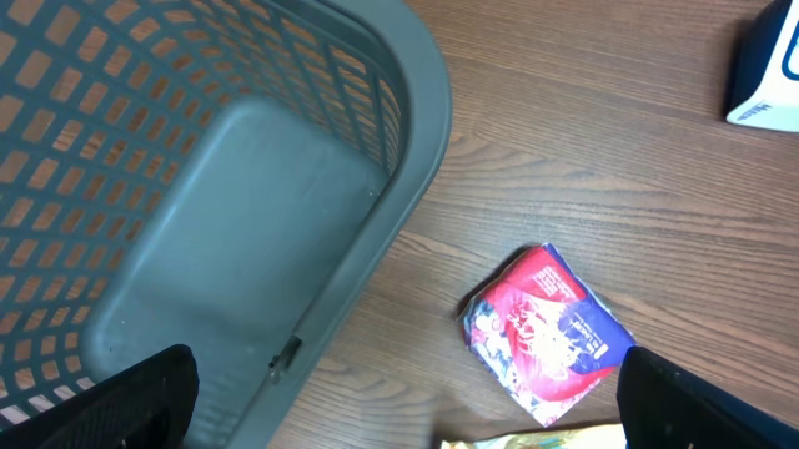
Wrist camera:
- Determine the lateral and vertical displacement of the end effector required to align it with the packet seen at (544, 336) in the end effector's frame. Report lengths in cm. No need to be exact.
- The gripper should go 13 centimetres right and 19 centimetres down.
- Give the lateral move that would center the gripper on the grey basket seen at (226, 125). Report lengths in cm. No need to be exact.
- It comes to 20 centimetres left.
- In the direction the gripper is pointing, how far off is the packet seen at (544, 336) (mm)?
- Approximately 222 millimetres.
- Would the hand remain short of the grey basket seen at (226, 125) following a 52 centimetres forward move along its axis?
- no
